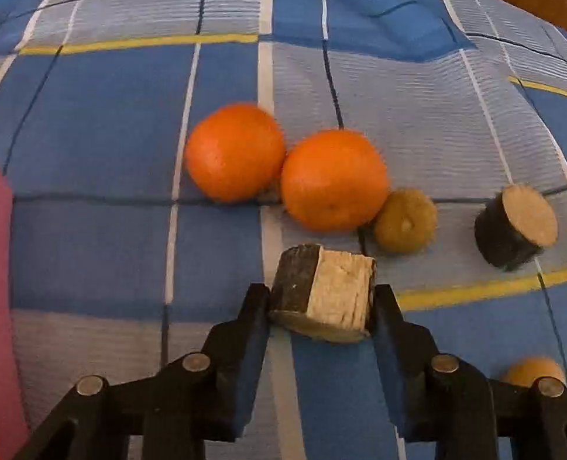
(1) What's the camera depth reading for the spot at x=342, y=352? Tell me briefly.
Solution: It's 125 millimetres away.
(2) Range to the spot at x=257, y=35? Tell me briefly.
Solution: It's roughly 193 millimetres from the lens.
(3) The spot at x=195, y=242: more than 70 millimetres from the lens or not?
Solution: Yes.
